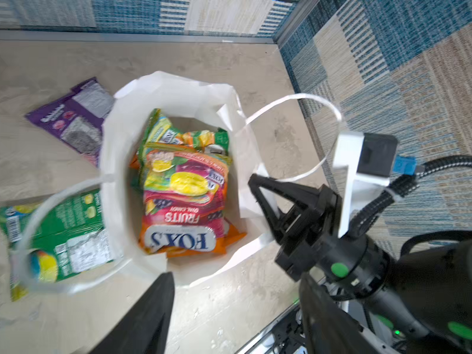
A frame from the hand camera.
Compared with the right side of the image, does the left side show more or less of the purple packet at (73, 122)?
more
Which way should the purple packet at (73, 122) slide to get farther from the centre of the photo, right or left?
left
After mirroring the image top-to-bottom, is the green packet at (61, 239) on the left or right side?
left
